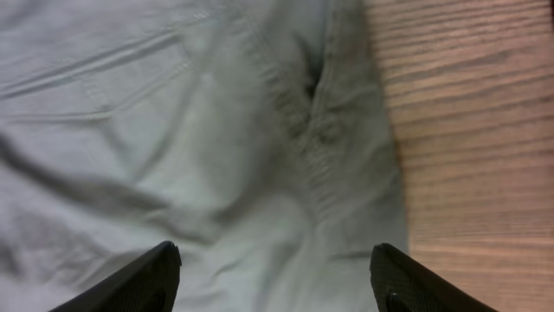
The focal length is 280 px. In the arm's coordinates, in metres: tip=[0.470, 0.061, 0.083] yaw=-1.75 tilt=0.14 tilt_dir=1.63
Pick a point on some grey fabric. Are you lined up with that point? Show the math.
Grey fabric: pixel (195, 133)
Going straight down, the gripper lands at: (295, 145)
Error right in the picture ~ -0.066 m
Error up in the picture ~ 0.003 m
Picture right, in the arm's axes = (cos(yaw), sin(yaw)) = (cos(-1.75), sin(-1.75)) = (-0.178, -0.984)
Picture up, in the arm's axes = (-sin(yaw), cos(yaw)) = (0.984, -0.178)
Move = error right * picture right + error up * picture up = -0.066 * (-0.178, -0.984) + 0.003 * (0.984, -0.178) = (0.015, 0.064) m
New position = tip + move = (0.470, 0.061) + (0.015, 0.064) = (0.485, 0.125) m
Distance to move = sqrt(0.015**2 + 0.064**2) = 0.066 m
Lined up (within 0.02 m)? 0.066 >= 0.02, so no
